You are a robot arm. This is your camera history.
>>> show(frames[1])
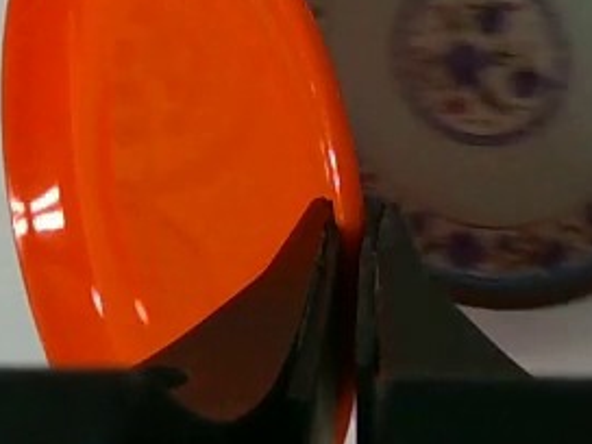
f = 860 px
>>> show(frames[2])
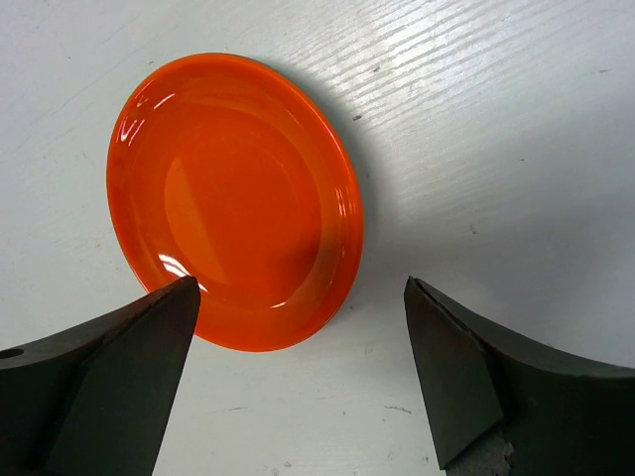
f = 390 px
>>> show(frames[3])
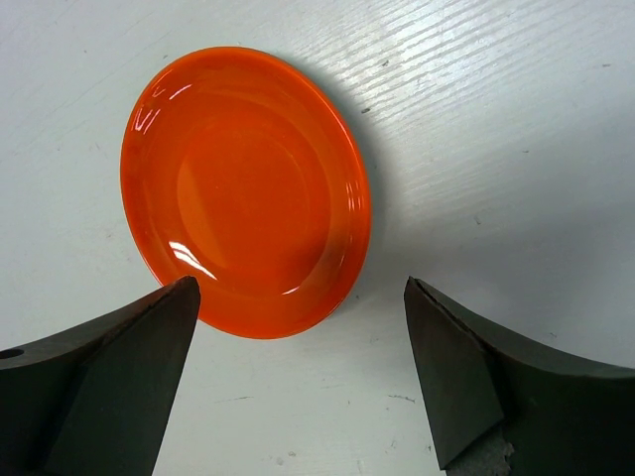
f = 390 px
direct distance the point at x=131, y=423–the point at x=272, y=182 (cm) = 13.7
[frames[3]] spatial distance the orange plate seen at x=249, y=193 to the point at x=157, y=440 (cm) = 13.3
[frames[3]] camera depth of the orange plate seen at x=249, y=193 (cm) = 21.5
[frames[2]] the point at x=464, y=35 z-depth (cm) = 15.3
